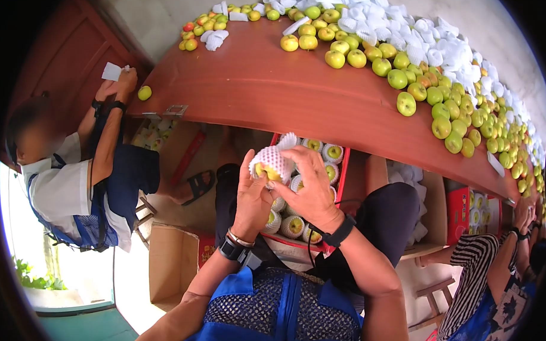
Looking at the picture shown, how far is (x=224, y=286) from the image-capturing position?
25.5 cm

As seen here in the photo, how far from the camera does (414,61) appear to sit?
0.394 meters

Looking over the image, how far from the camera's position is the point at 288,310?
0.663 feet

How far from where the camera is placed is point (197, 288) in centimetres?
28.1

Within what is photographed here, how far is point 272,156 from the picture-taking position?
0.310 metres

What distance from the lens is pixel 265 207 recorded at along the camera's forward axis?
33.1 centimetres

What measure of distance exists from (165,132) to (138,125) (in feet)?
0.675

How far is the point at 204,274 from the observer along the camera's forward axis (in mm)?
290

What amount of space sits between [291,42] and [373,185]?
579 millimetres

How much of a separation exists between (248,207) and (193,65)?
0.659m

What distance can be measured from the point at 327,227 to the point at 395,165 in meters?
0.608

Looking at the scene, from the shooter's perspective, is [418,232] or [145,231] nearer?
[418,232]

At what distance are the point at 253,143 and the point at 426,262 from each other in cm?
105.6

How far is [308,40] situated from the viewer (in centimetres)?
49.2

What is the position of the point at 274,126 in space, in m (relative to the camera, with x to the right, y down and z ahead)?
(0.003, -0.113, 0.463)

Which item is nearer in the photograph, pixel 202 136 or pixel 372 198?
pixel 372 198

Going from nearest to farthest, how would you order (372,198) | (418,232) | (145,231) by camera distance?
1. (372,198)
2. (418,232)
3. (145,231)

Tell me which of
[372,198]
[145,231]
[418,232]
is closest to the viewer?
[372,198]

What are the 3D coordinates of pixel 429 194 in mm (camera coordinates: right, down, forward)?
(644, 94, 549)

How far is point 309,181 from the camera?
25.6cm

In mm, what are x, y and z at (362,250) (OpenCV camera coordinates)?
(146, 131, 255)

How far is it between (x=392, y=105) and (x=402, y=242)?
37.7cm
